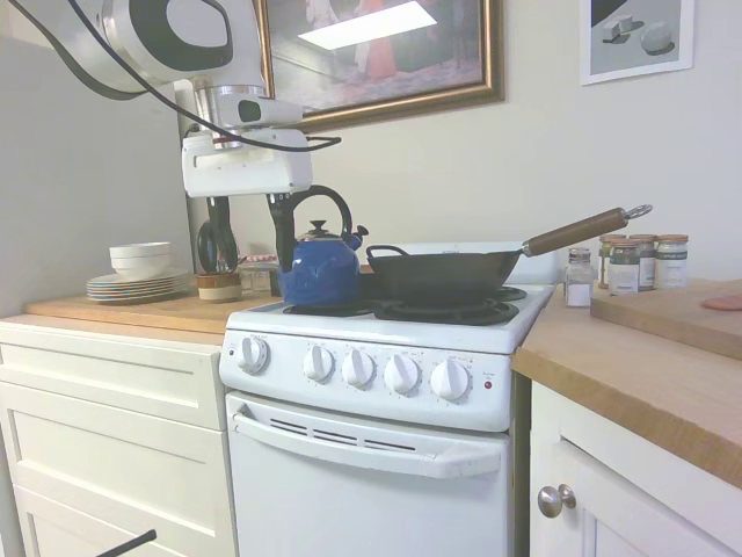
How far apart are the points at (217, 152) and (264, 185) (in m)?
0.088
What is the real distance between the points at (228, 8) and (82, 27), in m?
0.148
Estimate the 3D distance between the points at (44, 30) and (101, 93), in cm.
7.3
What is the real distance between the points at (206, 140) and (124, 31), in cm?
15.8
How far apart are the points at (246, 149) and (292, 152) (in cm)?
7.3
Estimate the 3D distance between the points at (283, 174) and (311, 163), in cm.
3.8
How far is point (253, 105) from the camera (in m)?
0.511
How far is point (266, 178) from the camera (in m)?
0.546
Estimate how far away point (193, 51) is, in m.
0.455
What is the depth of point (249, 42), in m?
0.529
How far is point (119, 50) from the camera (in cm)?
45.5
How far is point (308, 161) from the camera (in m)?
0.542
